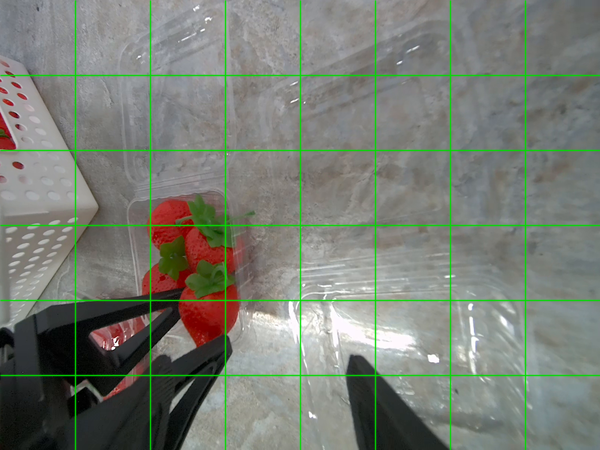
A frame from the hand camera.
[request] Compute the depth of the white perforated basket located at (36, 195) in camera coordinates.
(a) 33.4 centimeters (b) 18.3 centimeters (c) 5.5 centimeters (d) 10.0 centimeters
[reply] (b) 18.3 centimeters
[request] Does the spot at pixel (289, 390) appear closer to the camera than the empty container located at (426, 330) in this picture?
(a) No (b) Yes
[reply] (a) No
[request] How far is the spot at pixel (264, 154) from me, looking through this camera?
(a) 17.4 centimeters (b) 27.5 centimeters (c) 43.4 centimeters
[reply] (a) 17.4 centimeters
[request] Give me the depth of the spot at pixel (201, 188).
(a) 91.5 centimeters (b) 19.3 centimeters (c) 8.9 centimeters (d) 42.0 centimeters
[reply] (b) 19.3 centimeters
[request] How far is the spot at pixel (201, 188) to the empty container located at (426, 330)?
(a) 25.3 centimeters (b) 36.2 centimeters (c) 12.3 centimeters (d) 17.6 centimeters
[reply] (d) 17.6 centimeters
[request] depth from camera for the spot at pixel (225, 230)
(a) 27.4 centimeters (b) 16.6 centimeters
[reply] (b) 16.6 centimeters
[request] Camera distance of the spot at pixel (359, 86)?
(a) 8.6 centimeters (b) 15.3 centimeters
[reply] (b) 15.3 centimeters
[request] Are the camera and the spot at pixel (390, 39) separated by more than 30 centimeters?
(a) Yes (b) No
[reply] (b) No
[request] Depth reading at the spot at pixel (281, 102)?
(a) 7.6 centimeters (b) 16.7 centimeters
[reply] (b) 16.7 centimeters
